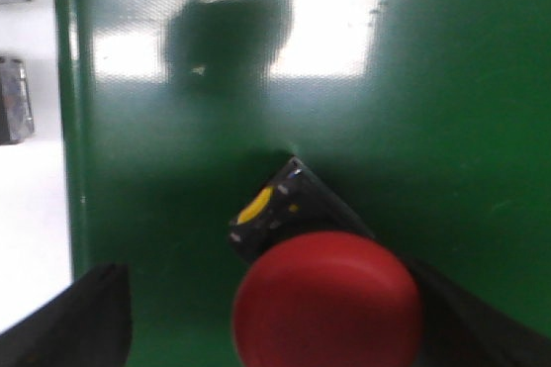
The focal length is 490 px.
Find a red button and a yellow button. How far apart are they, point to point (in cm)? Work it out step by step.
Red button: pixel (327, 317), depth ≈ 9.7 cm
Yellow button: pixel (257, 205), depth ≈ 14.1 cm
Difference in the image plane ≈ 2.4 cm
Depth difference = 14.1 − 9.7 = 4.4 cm
Straight-line distance = √(difference in the image plane² + depth difference²) = √(2.4² + 4.4²) = 5.0 cm
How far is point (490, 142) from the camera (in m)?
0.165
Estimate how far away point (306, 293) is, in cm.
9.8
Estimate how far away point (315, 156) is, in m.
0.164
